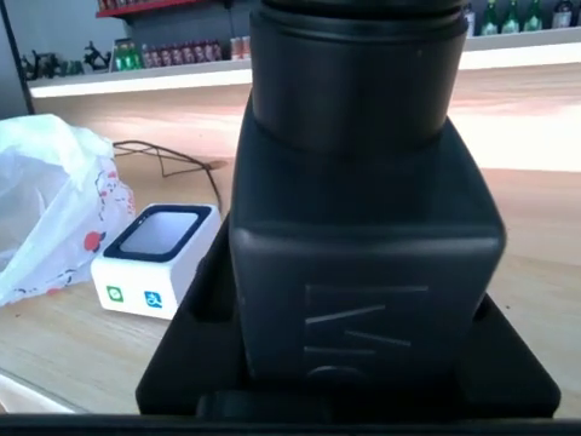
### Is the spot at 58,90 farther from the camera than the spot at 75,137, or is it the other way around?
Between the spot at 58,90 and the spot at 75,137, the one lying at greater depth is the spot at 58,90.

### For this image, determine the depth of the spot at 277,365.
From the viewpoint of this photo, the spot at 277,365 is 6.8 cm away.

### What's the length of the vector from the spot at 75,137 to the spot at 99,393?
The spot at 75,137 and the spot at 99,393 sit about 33.9 cm from each other.

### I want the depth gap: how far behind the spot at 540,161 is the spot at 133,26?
Along the optical axis, the spot at 133,26 lies beyond the spot at 540,161 by 157.5 cm.

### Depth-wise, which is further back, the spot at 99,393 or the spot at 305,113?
Between the spot at 99,393 and the spot at 305,113, the object deeper in the scene is the spot at 99,393.

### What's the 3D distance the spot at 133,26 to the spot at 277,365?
A straight line from the spot at 133,26 to the spot at 277,365 would be 235.4 cm long.

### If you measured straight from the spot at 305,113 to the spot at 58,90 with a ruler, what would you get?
Straight-line distance, the spot at 305,113 to the spot at 58,90: 83.4 cm.

